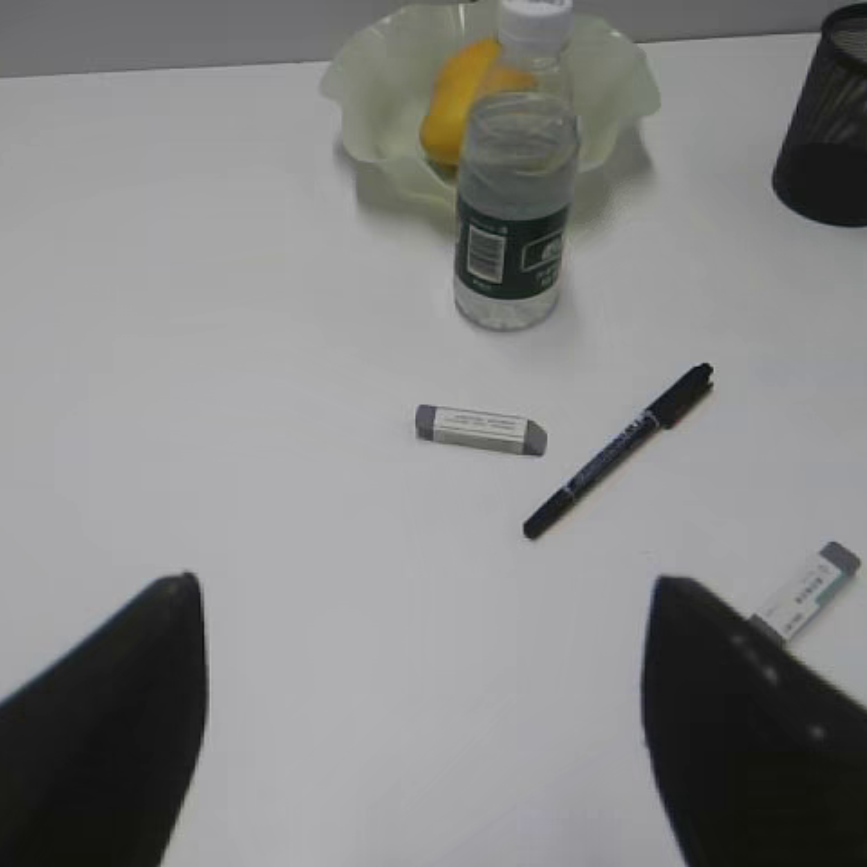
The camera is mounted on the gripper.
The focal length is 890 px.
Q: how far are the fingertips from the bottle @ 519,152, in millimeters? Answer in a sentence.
Distance from the claw tips to the bottle @ 519,152 is estimated at 332 mm.
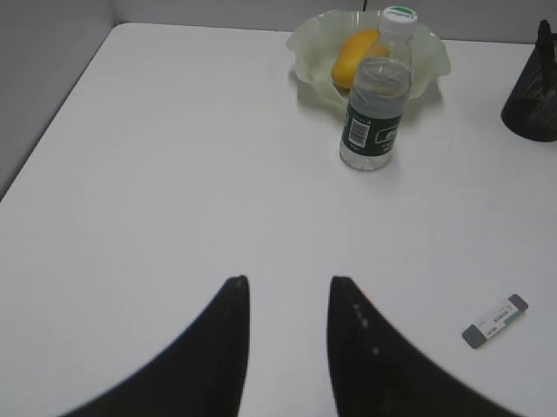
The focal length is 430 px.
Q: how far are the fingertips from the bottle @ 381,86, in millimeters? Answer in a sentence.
Distance from the claw tips to the bottle @ 381,86 is estimated at 334 mm.
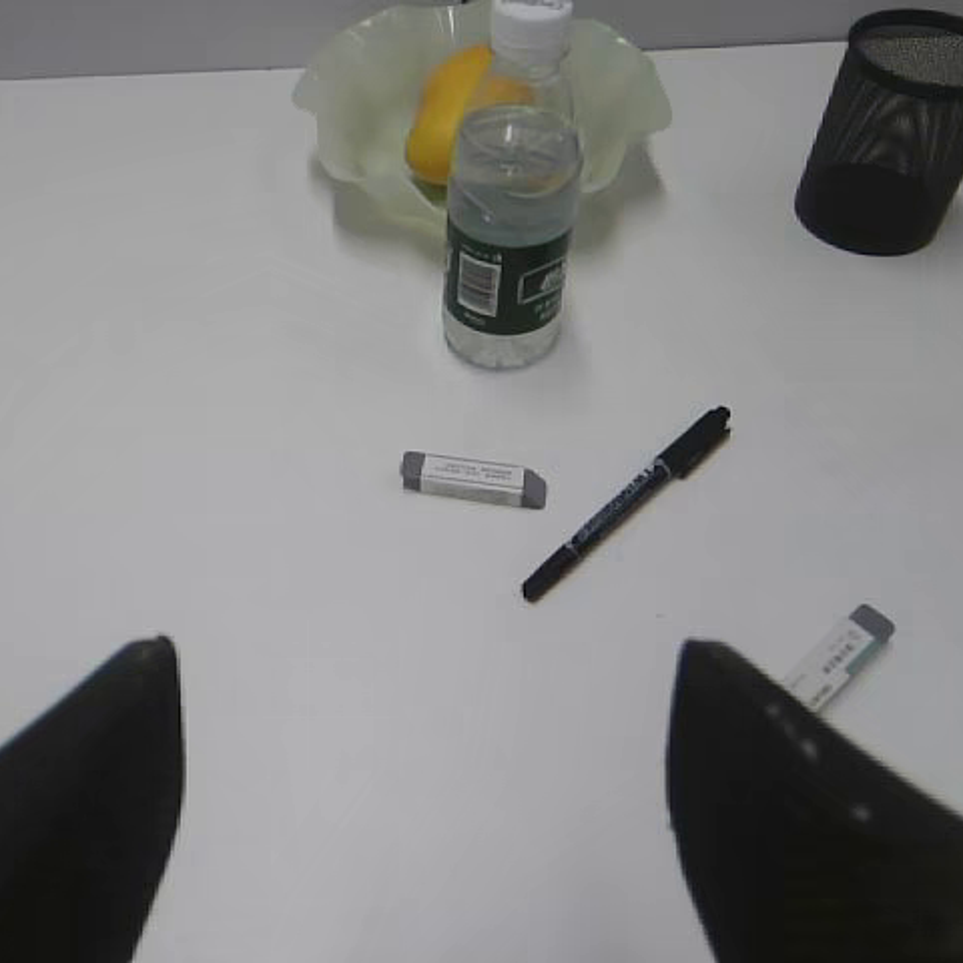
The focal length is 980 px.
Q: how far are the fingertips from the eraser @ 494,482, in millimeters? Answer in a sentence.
Distance from the claw tips to the eraser @ 494,482 is estimated at 317 mm.
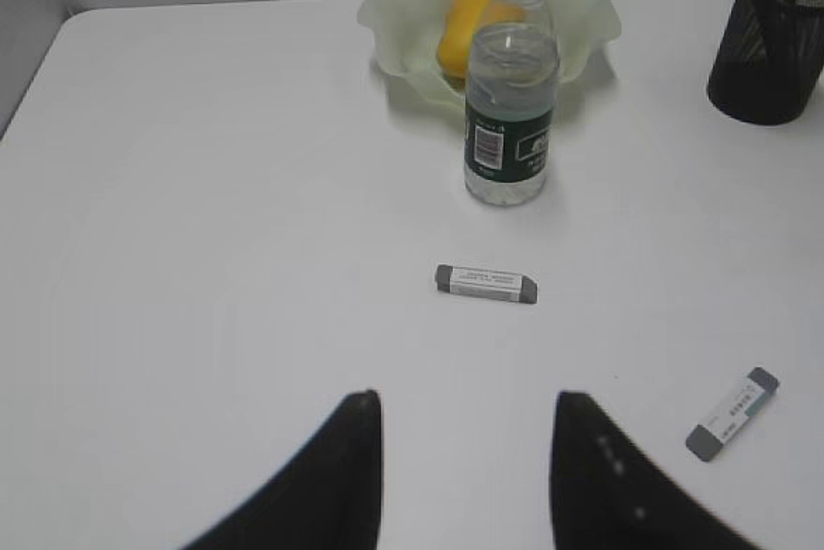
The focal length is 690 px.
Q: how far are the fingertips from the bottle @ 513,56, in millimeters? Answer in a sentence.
Distance from the claw tips to the bottle @ 513,56 is estimated at 329 mm.
